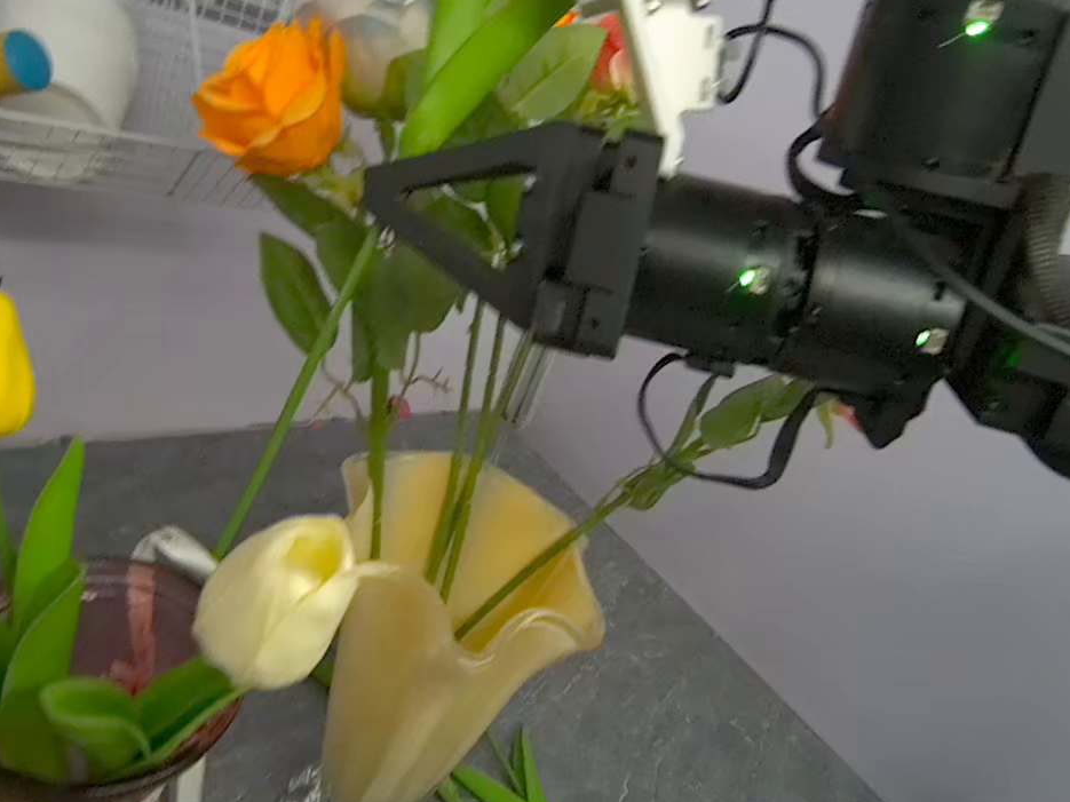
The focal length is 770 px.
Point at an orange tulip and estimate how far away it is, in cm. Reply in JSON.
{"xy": [274, 113], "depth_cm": 32.3}
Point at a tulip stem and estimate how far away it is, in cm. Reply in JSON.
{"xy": [357, 270], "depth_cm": 34.6}
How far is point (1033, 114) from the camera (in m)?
0.210
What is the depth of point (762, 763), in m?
0.669
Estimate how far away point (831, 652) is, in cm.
74.5
